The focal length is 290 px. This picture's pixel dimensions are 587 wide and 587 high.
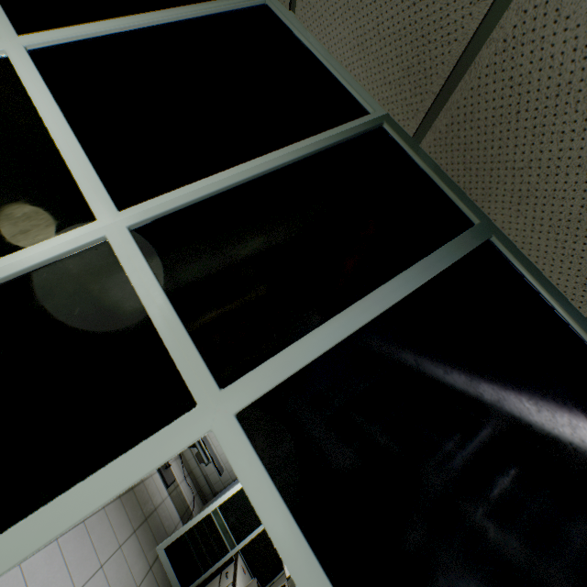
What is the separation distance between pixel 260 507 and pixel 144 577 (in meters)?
4.65

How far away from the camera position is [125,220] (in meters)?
0.98

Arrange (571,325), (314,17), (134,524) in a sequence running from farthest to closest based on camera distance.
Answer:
(134,524) > (314,17) > (571,325)

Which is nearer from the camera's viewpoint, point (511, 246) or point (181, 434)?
point (181, 434)

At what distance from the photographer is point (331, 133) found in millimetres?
1270

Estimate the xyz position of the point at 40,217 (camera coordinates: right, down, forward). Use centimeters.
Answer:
(-84, -25, 97)

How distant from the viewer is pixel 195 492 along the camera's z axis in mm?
7496

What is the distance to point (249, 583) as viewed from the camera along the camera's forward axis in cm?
368

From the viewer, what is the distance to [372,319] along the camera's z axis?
1.00 m

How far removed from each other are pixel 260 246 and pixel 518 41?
1.00 metres

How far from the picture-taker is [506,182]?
1.10m

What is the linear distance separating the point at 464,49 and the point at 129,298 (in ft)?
4.56

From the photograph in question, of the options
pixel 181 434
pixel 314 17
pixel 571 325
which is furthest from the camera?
pixel 314 17

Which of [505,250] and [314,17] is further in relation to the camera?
[314,17]

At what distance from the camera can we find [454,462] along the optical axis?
0.87 meters

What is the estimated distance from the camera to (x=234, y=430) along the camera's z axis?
795 millimetres

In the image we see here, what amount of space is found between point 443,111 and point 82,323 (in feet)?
4.89

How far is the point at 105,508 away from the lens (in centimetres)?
376

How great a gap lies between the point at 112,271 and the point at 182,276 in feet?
0.70

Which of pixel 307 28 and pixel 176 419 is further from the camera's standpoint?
pixel 307 28

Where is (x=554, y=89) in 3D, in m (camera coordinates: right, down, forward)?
(0.77, -0.60, 0.87)

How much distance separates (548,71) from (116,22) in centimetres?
172

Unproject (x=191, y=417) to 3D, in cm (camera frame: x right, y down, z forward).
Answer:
(-28, 34, 79)
